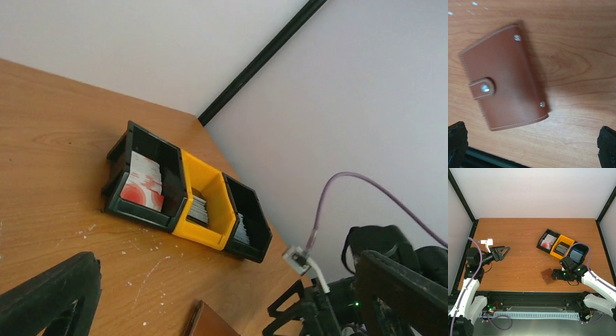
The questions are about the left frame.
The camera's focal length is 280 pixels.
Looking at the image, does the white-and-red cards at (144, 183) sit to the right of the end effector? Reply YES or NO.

NO.

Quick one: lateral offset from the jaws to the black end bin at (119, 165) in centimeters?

17.0 to the left

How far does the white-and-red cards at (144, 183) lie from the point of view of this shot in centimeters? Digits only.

49.4

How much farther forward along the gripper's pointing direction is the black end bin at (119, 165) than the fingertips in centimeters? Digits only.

32.8

